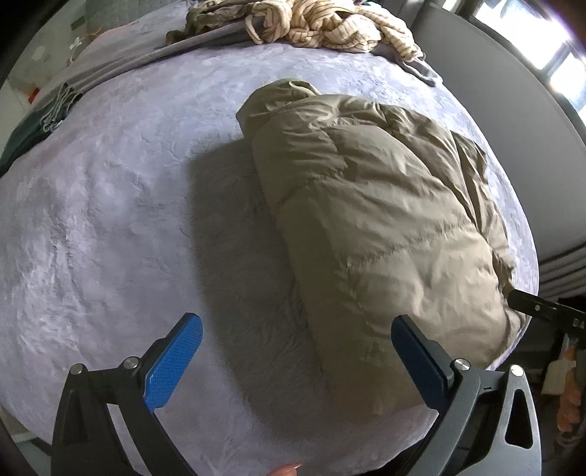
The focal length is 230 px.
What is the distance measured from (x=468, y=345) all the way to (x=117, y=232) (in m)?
0.385

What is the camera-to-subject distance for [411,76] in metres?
0.456

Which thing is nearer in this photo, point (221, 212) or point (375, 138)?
point (375, 138)

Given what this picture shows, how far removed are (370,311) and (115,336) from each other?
0.268 m

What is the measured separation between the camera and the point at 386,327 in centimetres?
13.4

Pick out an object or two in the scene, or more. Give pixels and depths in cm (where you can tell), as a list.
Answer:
- tan puffer jacket (374, 205): 15.6 cm
- dark garment (33, 124)
- grey headboard (512, 84)
- lilac bedspread (110, 227): 21.8 cm

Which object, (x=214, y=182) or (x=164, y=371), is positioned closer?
(x=164, y=371)

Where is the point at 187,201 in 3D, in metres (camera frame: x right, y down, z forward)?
(-0.128, -0.056, 0.246)

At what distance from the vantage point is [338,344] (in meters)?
0.152

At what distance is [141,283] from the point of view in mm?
211

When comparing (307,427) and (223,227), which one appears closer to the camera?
(307,427)

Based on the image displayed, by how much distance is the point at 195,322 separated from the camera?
0.098 metres

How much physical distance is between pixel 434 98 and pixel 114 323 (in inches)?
31.72

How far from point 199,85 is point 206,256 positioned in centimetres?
37.9

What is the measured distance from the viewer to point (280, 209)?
0.198 metres

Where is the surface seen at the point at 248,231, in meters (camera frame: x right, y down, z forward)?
(-0.051, -0.019, 0.245)

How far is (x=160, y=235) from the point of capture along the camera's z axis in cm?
23.1

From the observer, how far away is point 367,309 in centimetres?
14.2
